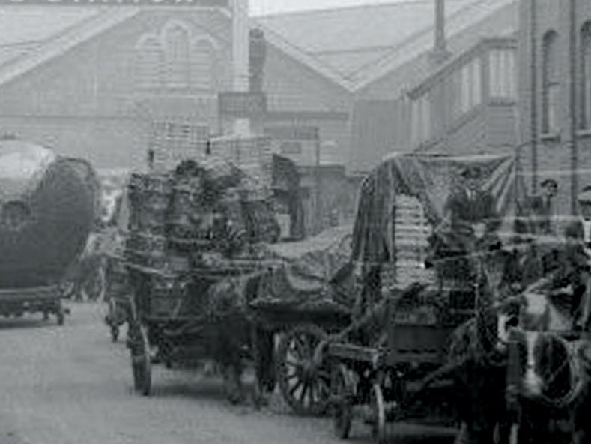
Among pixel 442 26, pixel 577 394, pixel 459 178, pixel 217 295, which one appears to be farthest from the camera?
pixel 442 26

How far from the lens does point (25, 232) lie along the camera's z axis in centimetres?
3971

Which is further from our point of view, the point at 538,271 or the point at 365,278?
the point at 365,278

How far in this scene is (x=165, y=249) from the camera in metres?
25.4

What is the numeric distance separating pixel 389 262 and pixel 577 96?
2201 centimetres

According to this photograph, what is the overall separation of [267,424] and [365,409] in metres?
2.17

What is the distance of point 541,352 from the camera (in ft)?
46.2

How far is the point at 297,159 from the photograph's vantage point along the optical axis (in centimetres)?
5817

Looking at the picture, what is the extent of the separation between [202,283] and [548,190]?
7787 millimetres

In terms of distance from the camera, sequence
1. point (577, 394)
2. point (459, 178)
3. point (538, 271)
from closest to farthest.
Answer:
point (577, 394) → point (538, 271) → point (459, 178)

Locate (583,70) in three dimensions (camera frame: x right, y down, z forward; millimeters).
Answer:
(5617, -2940, 41269)

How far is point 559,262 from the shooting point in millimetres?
15480

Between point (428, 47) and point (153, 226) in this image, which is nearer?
point (153, 226)

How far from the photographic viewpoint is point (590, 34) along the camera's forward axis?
40.9 meters

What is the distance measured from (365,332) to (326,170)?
1509 inches

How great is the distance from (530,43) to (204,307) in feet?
65.3

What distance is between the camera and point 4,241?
3965 cm

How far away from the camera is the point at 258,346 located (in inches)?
948

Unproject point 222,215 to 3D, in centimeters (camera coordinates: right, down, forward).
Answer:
(-87, -8, 2554)

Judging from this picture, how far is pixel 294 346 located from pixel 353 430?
1.84 metres

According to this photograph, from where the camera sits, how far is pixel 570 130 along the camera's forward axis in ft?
135

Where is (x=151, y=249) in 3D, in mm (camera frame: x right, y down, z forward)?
(-1730, 329, 25534)

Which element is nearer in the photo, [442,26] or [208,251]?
[208,251]
